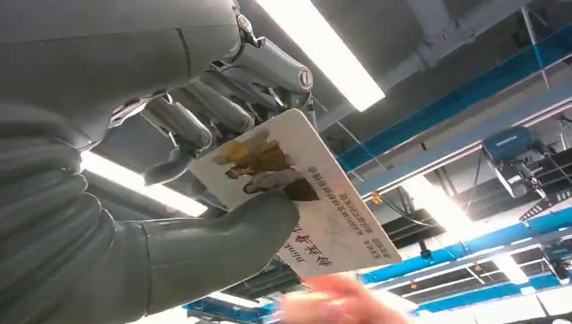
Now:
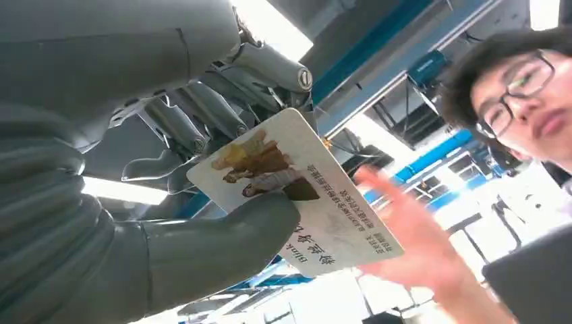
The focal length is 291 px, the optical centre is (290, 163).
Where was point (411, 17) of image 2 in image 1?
[499, 87]
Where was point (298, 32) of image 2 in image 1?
[373, 82]
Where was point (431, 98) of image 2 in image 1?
[507, 178]
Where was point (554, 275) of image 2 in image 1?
out of view
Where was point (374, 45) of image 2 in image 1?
[451, 108]
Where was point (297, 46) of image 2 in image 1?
[369, 94]
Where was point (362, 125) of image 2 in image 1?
[420, 188]
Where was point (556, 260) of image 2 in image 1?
out of view
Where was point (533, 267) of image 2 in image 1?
out of view
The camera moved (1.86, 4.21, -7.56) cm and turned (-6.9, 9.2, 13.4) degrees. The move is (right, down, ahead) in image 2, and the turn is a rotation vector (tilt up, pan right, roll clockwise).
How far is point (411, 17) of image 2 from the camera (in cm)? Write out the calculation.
Same point in image 1: (499, 87)
Lens distortion: small
Without the rotation = (499, 87) rotated by (6.9, -9.2, -13.4) degrees = (418, 17)
Shift in x = 418 − 411 = 7 px, too small to triangulate
Estimated depth ≈ 205.7 cm
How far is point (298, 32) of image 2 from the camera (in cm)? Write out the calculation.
Same point in image 1: (373, 82)
Lens distortion: small
Without the rotation = (373, 82) rotated by (6.9, -9.2, -13.4) degrees = (302, 34)
Shift in x = 302 − 298 = 4 px, too small to triangulate
Estimated depth ≈ 178.9 cm
